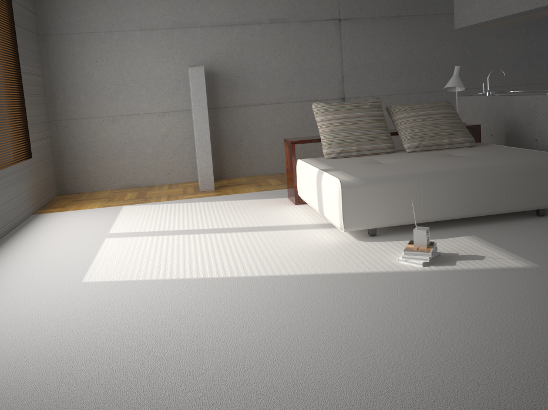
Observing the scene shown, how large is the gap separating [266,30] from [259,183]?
2.35m

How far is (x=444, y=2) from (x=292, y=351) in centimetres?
724

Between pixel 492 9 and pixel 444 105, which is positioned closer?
pixel 444 105

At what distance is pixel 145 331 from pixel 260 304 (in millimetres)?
685

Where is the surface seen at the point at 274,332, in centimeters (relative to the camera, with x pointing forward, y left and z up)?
(279, 0, -67)

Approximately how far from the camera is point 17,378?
2507 mm

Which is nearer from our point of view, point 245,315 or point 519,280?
point 245,315

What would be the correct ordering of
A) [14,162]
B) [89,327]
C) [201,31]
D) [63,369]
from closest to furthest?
[63,369]
[89,327]
[14,162]
[201,31]

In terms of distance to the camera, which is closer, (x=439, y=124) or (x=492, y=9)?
(x=439, y=124)

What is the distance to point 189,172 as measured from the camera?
7.90 metres

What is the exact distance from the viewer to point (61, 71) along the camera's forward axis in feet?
23.9

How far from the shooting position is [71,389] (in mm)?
2381

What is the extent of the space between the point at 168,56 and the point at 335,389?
631 centimetres

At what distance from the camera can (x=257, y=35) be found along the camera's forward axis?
7672 mm

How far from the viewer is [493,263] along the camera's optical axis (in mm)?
3585

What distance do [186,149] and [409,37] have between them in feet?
12.9

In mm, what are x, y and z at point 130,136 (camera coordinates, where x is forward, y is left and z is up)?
(7639, 2144, 1023)

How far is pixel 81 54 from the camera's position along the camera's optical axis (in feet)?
23.9

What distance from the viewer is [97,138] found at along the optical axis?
7.56 meters

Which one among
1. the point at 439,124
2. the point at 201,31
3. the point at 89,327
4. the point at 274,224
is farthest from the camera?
the point at 201,31

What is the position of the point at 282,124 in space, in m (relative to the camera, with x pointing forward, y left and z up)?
(8.00, -0.13, 1.26)

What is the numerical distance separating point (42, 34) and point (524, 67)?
7.58 metres

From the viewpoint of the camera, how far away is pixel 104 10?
7224 mm
